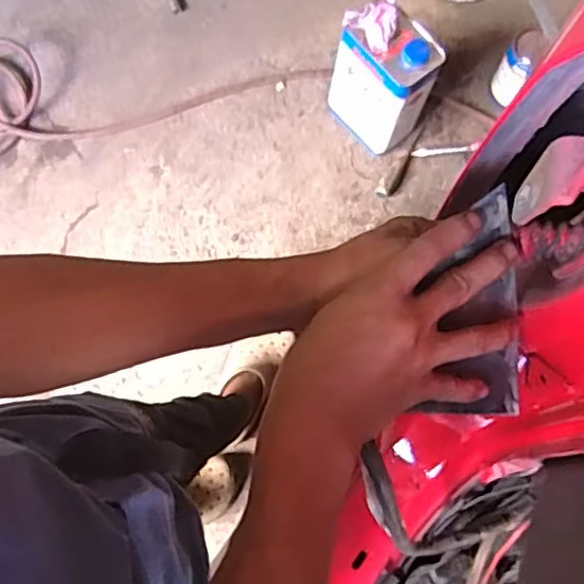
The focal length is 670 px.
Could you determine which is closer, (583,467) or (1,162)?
(583,467)

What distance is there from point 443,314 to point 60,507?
22.6 cm

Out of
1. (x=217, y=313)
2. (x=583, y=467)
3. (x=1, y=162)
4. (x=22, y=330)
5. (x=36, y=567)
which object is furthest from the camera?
(x=1, y=162)

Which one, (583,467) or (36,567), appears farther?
(583,467)

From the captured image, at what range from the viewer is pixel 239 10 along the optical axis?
1.610 meters

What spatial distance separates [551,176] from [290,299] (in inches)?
5.83

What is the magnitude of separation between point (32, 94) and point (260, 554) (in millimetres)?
1390

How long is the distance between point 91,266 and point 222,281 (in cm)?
7.2

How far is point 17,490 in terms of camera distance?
0.315m

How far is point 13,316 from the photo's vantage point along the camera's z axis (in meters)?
0.332

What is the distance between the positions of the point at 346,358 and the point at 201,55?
138.5 centimetres

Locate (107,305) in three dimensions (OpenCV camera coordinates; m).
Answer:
(-0.099, 0.008, 0.349)

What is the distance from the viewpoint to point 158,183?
58.97 inches

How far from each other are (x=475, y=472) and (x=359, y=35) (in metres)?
0.930

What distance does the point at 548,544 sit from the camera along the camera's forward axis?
0.408m

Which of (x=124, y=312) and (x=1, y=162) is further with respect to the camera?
(x=1, y=162)

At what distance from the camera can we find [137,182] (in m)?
1.491

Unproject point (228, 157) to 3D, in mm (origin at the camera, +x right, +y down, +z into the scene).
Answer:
(-147, -298, 1504)

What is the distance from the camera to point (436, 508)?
0.621 meters

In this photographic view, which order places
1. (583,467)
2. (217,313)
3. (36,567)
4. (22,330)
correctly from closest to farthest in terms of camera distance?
(36,567)
(22,330)
(217,313)
(583,467)

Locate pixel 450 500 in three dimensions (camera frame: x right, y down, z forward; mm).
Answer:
(143, 192, 615)

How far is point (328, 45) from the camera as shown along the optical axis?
1.598 meters

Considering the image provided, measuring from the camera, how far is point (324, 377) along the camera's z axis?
33.7 cm
